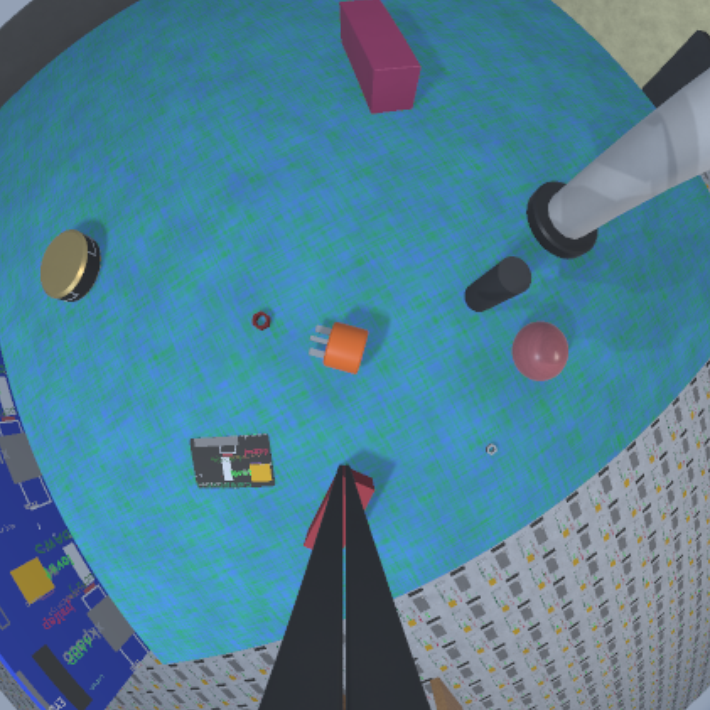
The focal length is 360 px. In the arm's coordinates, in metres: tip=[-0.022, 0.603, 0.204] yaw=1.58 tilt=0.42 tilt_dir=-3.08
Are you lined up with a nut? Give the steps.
Nut: at (255, 321)
Going straight down, the gripper lands at: (348, 416)
Gap right in the image ≈ -0.088 m
Gap up in the image ≈ 0.092 m
Image right, in the arm's axes = (cos(yaw), sin(yaw)) = (cos(1.58), sin(1.58)) = (-0.009, 1.000)
Image up, in the arm's axes = (-sin(yaw), cos(yaw)) = (-1.000, -0.009)
Move = gap right · image right + gap up · image up = -0.088 · (-0.009, 1.000) + 0.092 · (-1.000, -0.009) = (-0.091, -0.089) m
Target = tip + move = (-0.022, 0.603) + (-0.091, -0.089) = (-0.113, 0.514) m
Distance to move = √((-0.091)² + (-0.089)²) = 0.127 m
Lined up (within 0.02 m)? 0.127 ≥ 0.02, so no
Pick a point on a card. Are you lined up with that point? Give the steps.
Card: at (233, 461)
Going straight down, the gripper lands at: (348, 416)
Gap right in the image ≈ -0.115 m
Gap up in the image ≈ -0.047 m
Image right, in the arm's axes = (cos(yaw), sin(yaw)) = (cos(1.58), sin(1.58)) = (-0.009, 1.000)
Image up, in the arm's axes = (-sin(yaw), cos(yaw)) = (-1.000, -0.009)
Move = gap right · image right + gap up · image up = -0.115 · (-0.009, 1.000) + (-0.047) · (-1.000, -0.009) = (0.048, -0.115) m
Target = tip + move = (-0.022, 0.603) + (0.048, -0.115) = (0.026, 0.488) m
Distance to move = √(0.048² + (-0.115)²) = 0.125 m
Lined up (within 0.02 m)? 0.125 ≥ 0.02, so no
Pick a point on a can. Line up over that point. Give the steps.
Can: at (69, 265)
Going straight down, the gripper lands at: (348, 416)
Gap right in the image ≈ -0.314 m
Gap up in the image ≈ 0.163 m
Image right, in the arm's axes = (cos(yaw), sin(yaw)) = (cos(1.58), sin(1.58)) = (-0.009, 1.000)
Image up, in the arm's axes = (-sin(yaw), cos(yaw)) = (-1.000, -0.009)
Move = gap right · image right + gap up · image up = -0.314 · (-0.009, 1.000) + 0.163 · (-1.000, -0.009) = (-0.160, -0.315) m
Target = tip + move = (-0.022, 0.603) + (-0.160, -0.315) = (-0.182, 0.288) m
Distance to move = √((-0.160)² + (-0.315)²) = 0.353 m
Lined up before the move (within 0.02 m)? 0.353 ≥ 0.02, so no
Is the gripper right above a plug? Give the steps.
Plug: at (341, 346)
Going straight down, the gripper lands at: (348, 416)
Gap right in the image ≈ -0.005 m
Gap up in the image ≈ 0.063 m
Image right, in the arm's axes = (cos(yaw), sin(yaw)) = (cos(1.58), sin(1.58)) = (-0.009, 1.000)
Image up, in the arm's axes = (-sin(yaw), cos(yaw)) = (-1.000, -0.009)
Move = gap right · image right + gap up · image up = -0.005 · (-0.009, 1.000) + 0.063 · (-1.000, -0.009) = (-0.063, -0.006) m
Target = tip + move = (-0.022, 0.603) + (-0.063, -0.006) = (-0.085, 0.597) m
Distance to move = √((-0.063)² + (-0.006)²) = 0.063 m
Lined up (within 0.02 m)? 0.063 ≥ 0.02, so no
